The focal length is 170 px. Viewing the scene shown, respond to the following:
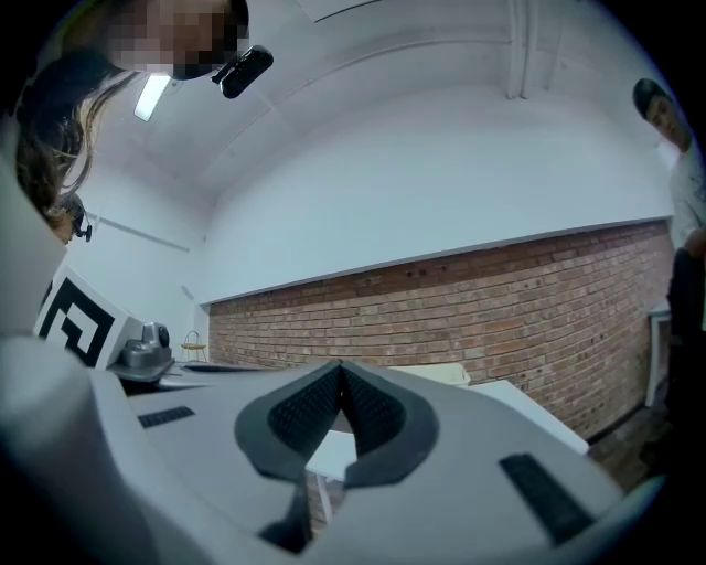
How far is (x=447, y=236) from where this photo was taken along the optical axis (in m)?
0.722

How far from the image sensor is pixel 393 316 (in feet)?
2.906

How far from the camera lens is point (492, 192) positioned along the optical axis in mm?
651

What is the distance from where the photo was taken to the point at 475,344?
0.681m

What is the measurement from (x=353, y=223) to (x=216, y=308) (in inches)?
71.92

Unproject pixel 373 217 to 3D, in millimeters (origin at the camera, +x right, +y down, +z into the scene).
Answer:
(152, -364, 899)

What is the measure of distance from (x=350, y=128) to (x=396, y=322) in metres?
1.612

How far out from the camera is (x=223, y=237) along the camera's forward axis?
159.4 centimetres

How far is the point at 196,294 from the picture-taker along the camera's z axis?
5.372 feet

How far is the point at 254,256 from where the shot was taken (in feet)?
4.142

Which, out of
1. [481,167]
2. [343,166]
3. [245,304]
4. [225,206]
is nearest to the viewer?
[481,167]

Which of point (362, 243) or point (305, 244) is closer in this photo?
point (362, 243)

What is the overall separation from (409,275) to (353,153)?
0.984 meters

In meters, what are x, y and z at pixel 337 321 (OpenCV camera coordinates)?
(-0.059, 0.245, 1.015)

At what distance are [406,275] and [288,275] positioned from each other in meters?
0.738

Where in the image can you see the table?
[519, 403]

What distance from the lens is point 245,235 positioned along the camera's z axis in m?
1.389

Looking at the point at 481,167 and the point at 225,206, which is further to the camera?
the point at 225,206
